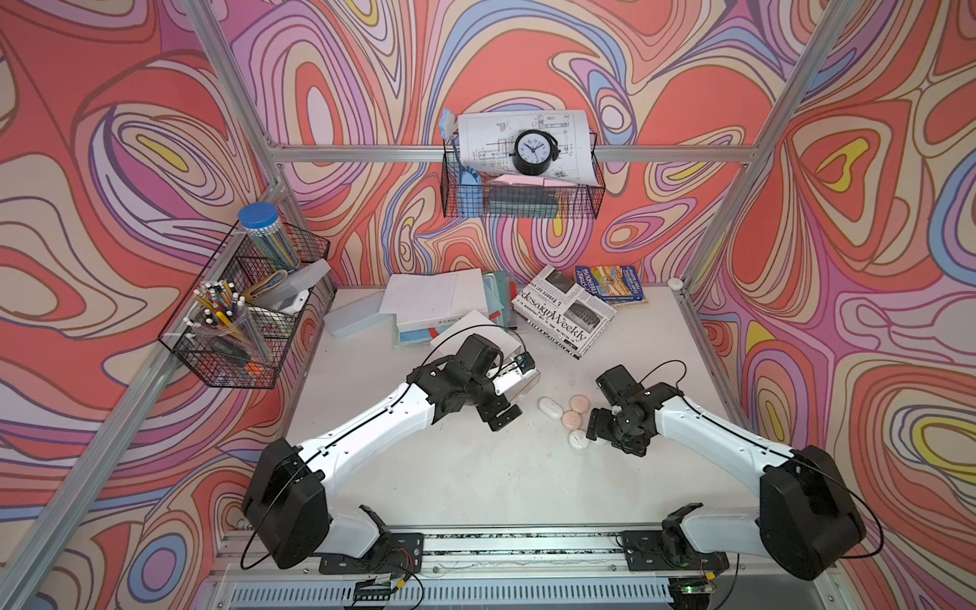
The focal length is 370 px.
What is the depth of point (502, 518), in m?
0.80
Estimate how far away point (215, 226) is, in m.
0.76
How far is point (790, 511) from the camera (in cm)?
41.3
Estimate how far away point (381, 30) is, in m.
0.75
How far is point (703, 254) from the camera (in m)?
1.16
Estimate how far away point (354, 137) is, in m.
0.91
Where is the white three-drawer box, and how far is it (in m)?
(508, 346), 0.921 m
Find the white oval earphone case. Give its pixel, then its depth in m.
(550, 407), 0.934 m
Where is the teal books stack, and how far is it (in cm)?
(500, 287), 117.7 cm
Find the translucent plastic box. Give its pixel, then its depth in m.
(353, 312), 1.166 m
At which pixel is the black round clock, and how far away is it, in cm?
(536, 151), 81.2 cm
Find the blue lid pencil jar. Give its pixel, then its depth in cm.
(260, 220), 70.5 cm
